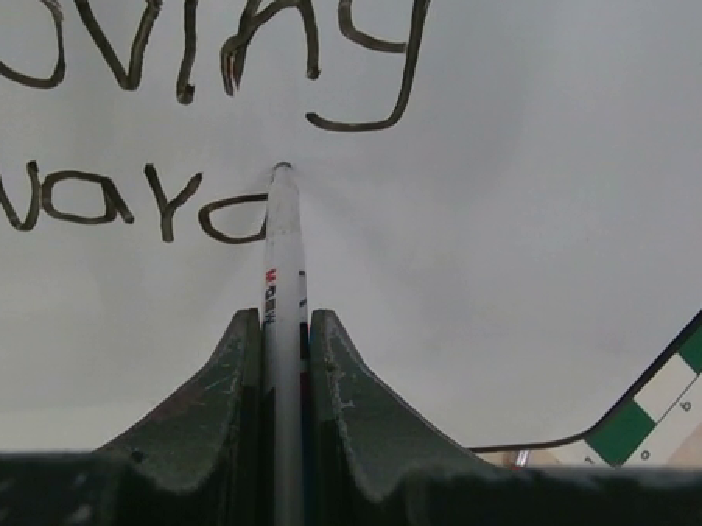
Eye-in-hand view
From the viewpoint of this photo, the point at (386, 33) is 15.3 cm away.
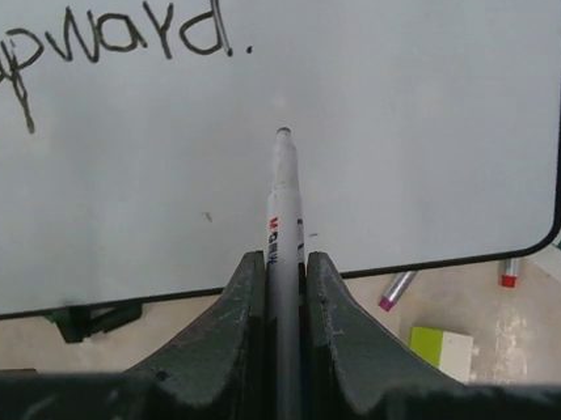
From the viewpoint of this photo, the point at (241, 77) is 30.0 cm away.
